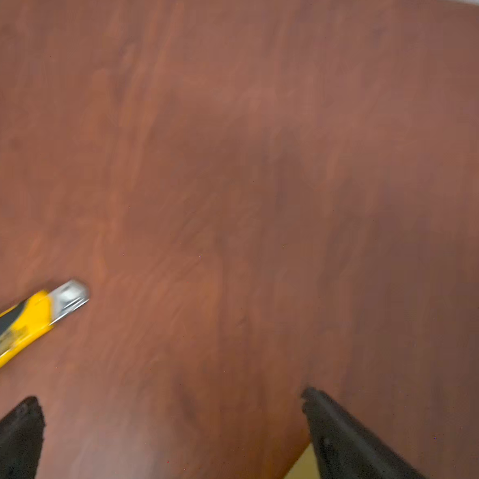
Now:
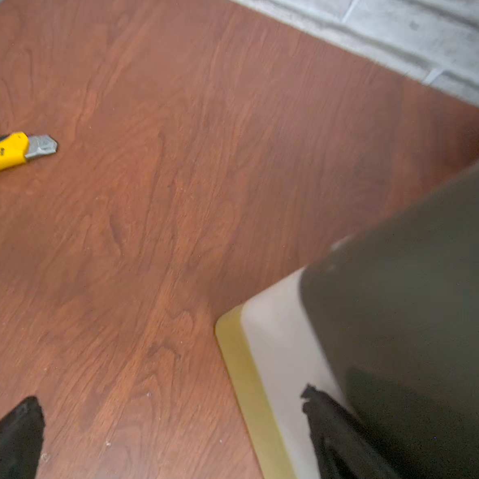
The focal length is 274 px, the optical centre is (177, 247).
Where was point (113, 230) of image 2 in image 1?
[183, 405]
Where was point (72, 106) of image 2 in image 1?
[92, 222]
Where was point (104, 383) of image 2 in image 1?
out of view
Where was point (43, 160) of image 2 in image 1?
[74, 316]
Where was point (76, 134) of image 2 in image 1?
[106, 266]
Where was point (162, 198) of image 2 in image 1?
[237, 343]
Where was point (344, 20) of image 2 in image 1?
out of view
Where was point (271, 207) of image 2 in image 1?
[392, 327]
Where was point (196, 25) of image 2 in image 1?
[234, 29]
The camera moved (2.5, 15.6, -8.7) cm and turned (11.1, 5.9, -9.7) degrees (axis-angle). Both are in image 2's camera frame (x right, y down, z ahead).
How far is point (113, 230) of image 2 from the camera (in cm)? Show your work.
In image 1: (183, 405)
Lens distortion: small, but non-square pixels can throw off triangulation
Depth ≈ 26.0 cm
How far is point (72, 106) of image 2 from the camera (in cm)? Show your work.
In image 1: (92, 222)
Lens distortion: small, but non-square pixels can throw off triangulation
Depth ≈ 30.3 cm
